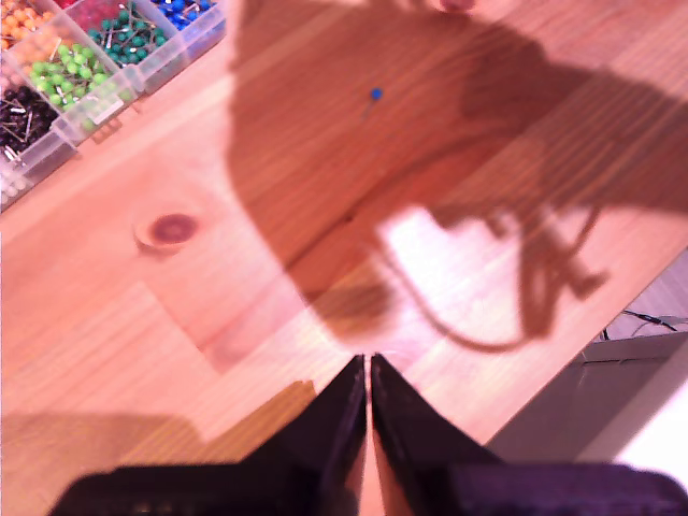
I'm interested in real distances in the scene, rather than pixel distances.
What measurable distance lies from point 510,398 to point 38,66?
0.704 ft

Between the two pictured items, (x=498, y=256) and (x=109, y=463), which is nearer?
(x=109, y=463)

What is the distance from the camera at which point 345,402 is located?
0.336 feet

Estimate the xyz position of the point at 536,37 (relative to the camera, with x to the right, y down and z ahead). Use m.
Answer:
(0.084, -0.102, 0.221)

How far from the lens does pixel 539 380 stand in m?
0.198

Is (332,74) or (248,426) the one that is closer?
(248,426)

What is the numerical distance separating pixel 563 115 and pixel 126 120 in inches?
7.22

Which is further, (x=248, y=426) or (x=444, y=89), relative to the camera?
(x=444, y=89)

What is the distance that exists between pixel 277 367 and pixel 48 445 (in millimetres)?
81

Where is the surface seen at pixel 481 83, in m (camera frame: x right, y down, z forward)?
(0.057, -0.079, 0.213)

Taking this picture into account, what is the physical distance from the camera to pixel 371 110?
203 mm

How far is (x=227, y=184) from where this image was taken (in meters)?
0.189

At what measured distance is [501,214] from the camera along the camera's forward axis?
20.6 cm

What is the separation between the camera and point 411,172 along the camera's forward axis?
0.202 metres

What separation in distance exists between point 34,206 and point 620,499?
19.6 centimetres

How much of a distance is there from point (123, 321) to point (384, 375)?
4.28 inches

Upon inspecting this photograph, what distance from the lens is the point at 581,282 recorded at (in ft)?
0.680

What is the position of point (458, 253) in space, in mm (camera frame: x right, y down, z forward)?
(44, -4, 200)

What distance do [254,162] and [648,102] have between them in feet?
0.598

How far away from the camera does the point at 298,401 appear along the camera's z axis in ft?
0.597

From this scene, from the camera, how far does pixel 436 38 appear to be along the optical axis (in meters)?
0.213
